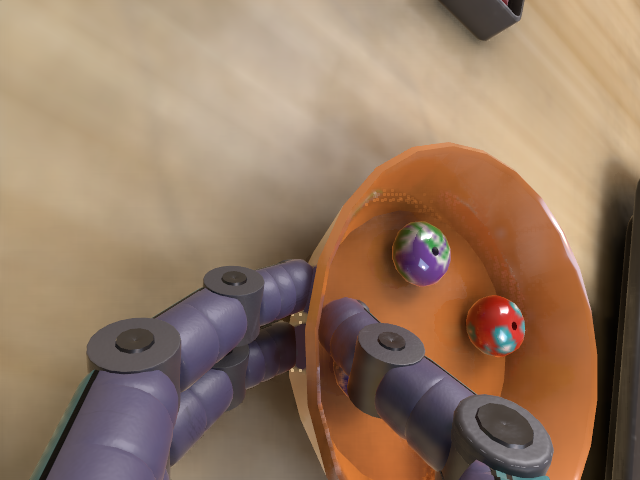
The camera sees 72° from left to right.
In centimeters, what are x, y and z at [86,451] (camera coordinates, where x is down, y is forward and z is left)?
(2.0, 4.2, 2.2)

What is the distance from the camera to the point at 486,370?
0.14m

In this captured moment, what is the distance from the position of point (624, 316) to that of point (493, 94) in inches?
4.12

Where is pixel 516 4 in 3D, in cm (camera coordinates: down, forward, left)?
(-8.4, 15.9, -7.0)

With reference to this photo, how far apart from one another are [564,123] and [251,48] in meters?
0.15

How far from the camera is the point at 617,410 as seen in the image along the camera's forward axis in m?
0.16

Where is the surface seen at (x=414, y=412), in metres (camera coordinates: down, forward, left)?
(0.027, 0.068, -0.015)

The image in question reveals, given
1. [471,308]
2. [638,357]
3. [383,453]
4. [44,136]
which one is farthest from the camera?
[638,357]

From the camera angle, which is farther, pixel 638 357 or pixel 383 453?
pixel 638 357

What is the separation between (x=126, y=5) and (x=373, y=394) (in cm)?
9.6

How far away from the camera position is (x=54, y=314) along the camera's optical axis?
0.08 meters

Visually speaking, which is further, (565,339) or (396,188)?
(565,339)

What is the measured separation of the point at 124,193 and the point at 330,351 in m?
0.05

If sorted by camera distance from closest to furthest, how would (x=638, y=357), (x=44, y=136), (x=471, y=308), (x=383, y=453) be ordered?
(x=44, y=136)
(x=383, y=453)
(x=471, y=308)
(x=638, y=357)

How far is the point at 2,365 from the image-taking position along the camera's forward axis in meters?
0.08

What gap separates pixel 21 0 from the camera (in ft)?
0.28

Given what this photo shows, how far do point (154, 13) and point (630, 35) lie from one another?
0.26 metres

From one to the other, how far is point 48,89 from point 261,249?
5.4cm

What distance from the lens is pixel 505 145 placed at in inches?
6.54

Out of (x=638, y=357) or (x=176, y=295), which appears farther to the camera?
(x=638, y=357)

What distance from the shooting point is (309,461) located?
10.4 cm

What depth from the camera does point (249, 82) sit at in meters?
0.11

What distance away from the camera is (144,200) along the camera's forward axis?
0.09m
